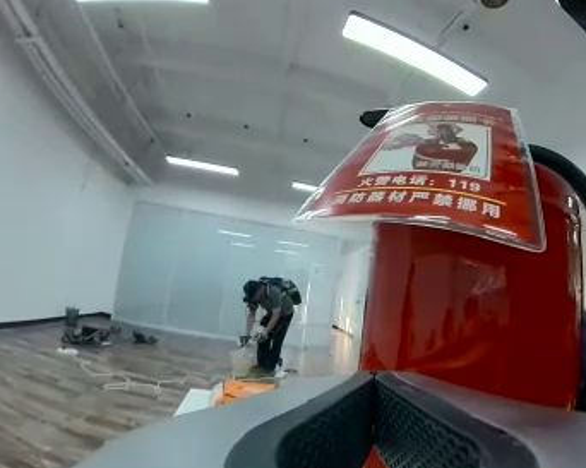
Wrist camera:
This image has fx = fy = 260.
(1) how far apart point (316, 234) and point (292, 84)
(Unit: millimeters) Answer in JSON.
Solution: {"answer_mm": 3202}
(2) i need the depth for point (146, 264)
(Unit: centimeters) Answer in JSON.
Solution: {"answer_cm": 531.9}
